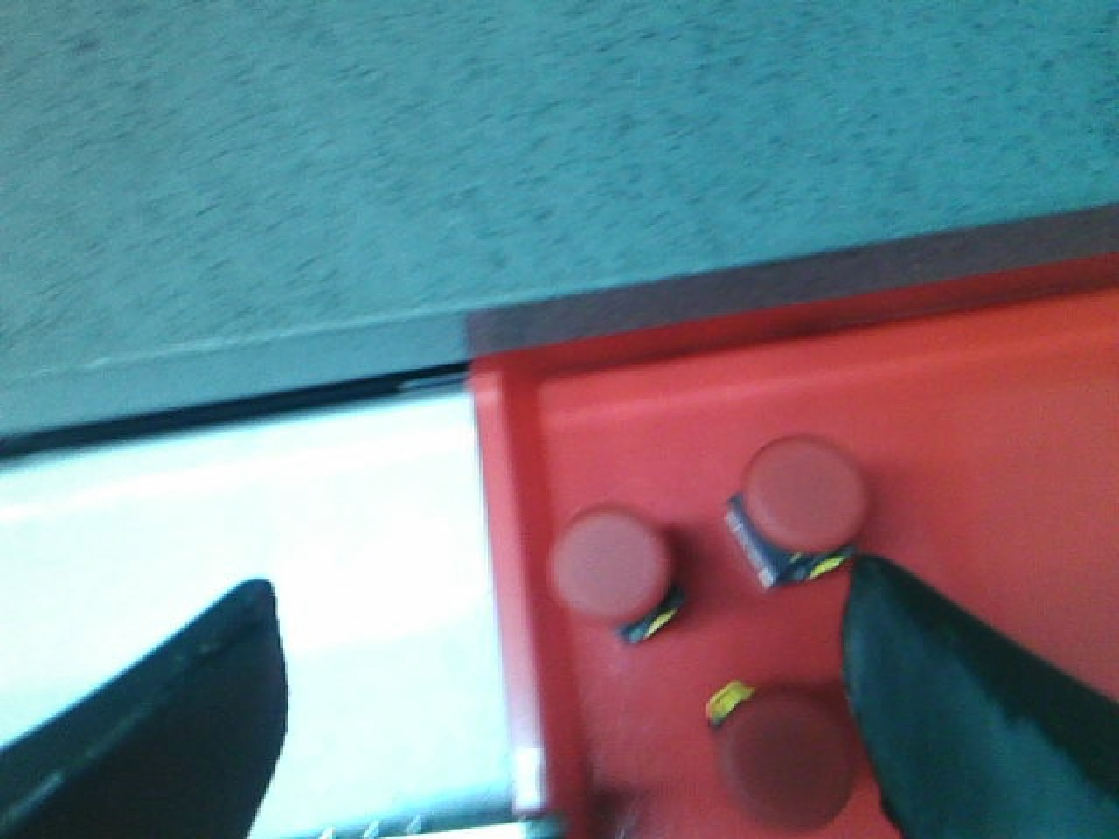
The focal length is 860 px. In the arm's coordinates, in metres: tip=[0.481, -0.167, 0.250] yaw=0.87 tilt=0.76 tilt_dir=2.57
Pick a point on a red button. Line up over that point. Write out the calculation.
Red button: pixel (612, 560)
Where the gripper would land: (648, 715)
Error right in the image ≈ -0.005 m
Error up in the image ≈ 0.042 m
Image right, in the arm's axes = (cos(yaw), sin(yaw)) = (cos(0.87), sin(0.87)) = (0.645, 0.764)
Image up, in the arm's axes = (-sin(yaw), cos(yaw)) = (-0.764, 0.645)
Move = error right × image right + error up × image up = -0.005 × (0.645, 0.764) + 0.042 × (-0.764, 0.645) = (-0.035, 0.023) m
Goal = tip + move = (0.481, -0.167) + (-0.035, 0.023) = (0.446, -0.144) m
Distance to move = √((-0.035)² + 0.023²) = 0.042 m
Already lined up (within 0.02 m)? 0.042 ≥ 0.02, so no
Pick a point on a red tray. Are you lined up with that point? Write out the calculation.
Red tray: pixel (976, 418)
Where the gripper would land: (648, 715)
Error right in the image ≈ 0.134 m
Error up in the image ≈ 0.106 m
Image right, in the arm's axes = (cos(yaw), sin(yaw)) = (cos(0.87), sin(0.87)) = (0.645, 0.764)
Image up, in the arm's axes = (-sin(yaw), cos(yaw)) = (-0.764, 0.645)
Move = error right × image right + error up × image up = 0.134 × (0.645, 0.764) + 0.106 × (-0.764, 0.645) = (0.005, 0.171) m
Goal = tip + move = (0.481, -0.167) + (0.005, 0.171) = (0.486, 0.004) m
Distance to move = √(0.005² + 0.171²) = 0.171 m
Lined up (within 0.02 m)? 0.171 ≥ 0.02, so no
